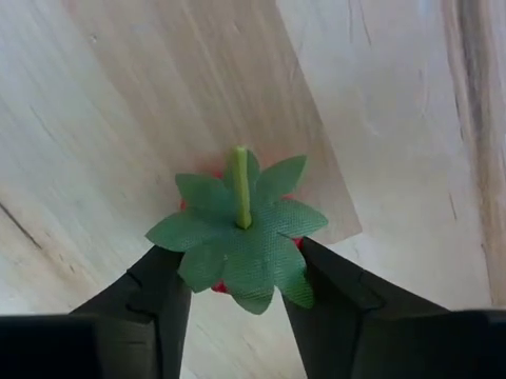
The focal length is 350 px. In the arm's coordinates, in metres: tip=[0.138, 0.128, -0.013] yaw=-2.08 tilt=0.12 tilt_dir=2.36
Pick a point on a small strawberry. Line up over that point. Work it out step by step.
Small strawberry: pixel (237, 226)
Spot straight below the gripper: (241, 246)
Offset right in the image ~ -0.003 m
Offset up in the image ~ 0.019 m
Image right, in the arm's axes = (cos(yaw), sin(yaw)) = (cos(-2.08), sin(-2.08)) = (-0.487, -0.873)
Image up, in the arm's axes = (-sin(yaw), cos(yaw)) = (0.873, -0.487)
Move = offset right * image right + offset up * image up = -0.003 * (-0.487, -0.873) + 0.019 * (0.873, -0.487) = (0.018, -0.007) m
Goal = tip + move = (0.138, 0.128) + (0.018, -0.007) = (0.156, 0.121) m
Length of the move = sqrt(0.018**2 + (-0.007)**2) = 0.019 m
Lined up before moving (within 0.02 m)? 0.019 < 0.02, so yes
